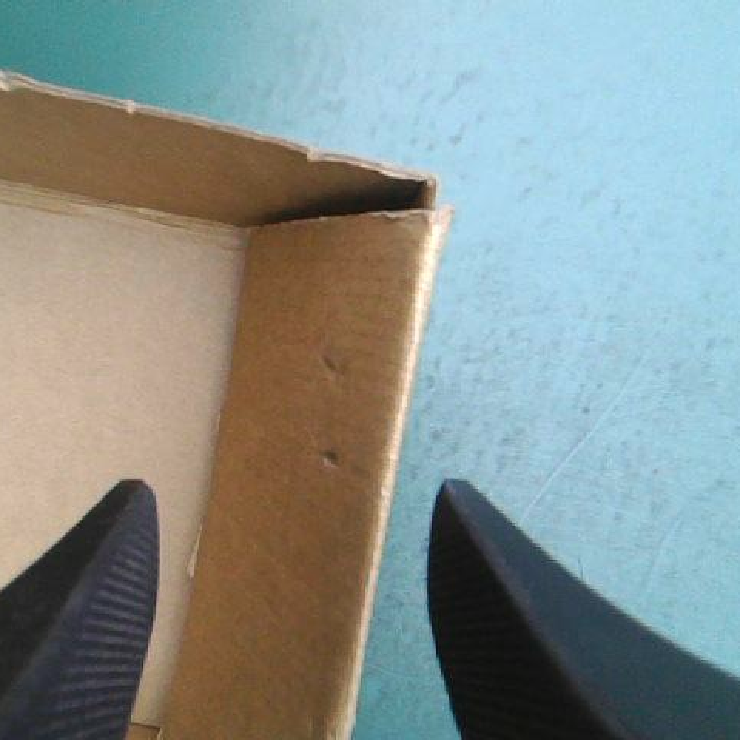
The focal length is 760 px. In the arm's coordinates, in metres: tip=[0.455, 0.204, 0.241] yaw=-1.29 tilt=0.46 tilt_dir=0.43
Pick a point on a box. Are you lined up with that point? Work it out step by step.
Box: pixel (60, 293)
Where the gripper would land: (303, 487)
Offset right in the picture ~ -0.089 m
Offset up in the picture ~ 0.058 m
Picture right, in the arm's axes = (cos(yaw), sin(yaw)) = (cos(-1.29), sin(-1.29)) = (0.277, -0.961)
Picture up, in the arm's axes = (-sin(yaw), cos(yaw)) = (0.961, 0.277)
Move = offset right * picture right + offset up * picture up = -0.089 * (0.277, -0.961) + 0.058 * (0.961, 0.277) = (0.031, 0.102) m
Target = tip + move = (0.455, 0.204) + (0.031, 0.102) = (0.486, 0.306) m
Length of the move = sqrt(0.031**2 + 0.102**2) = 0.107 m
Lined up (within 0.02 m)? 0.107 >= 0.02, so no
